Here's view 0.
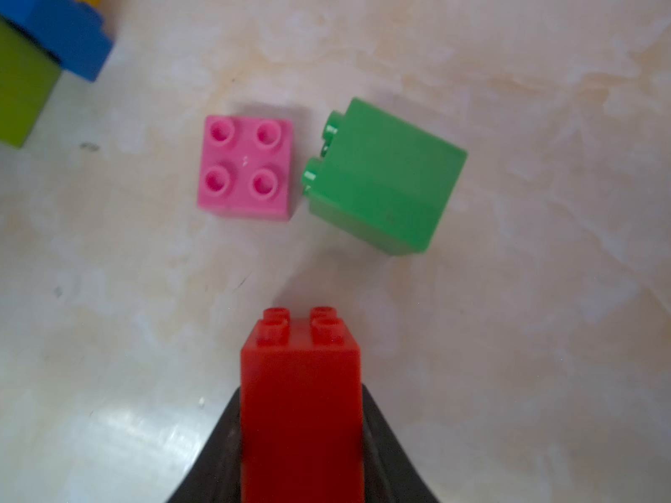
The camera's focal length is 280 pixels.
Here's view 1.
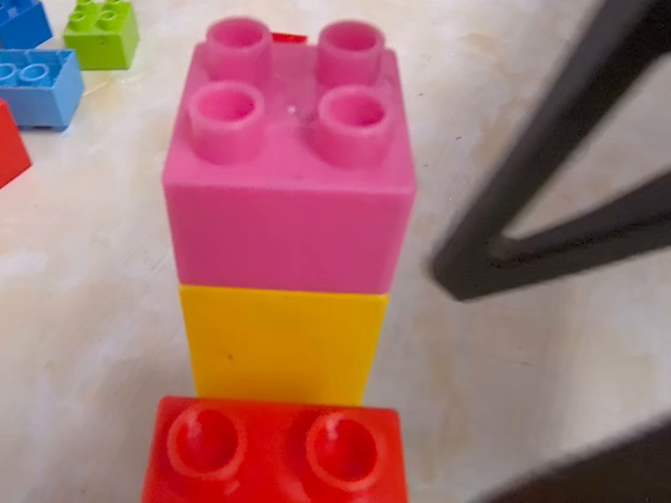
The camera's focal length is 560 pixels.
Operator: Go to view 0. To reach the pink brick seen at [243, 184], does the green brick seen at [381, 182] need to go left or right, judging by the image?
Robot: left
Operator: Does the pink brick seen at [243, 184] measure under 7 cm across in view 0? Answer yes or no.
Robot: Yes.
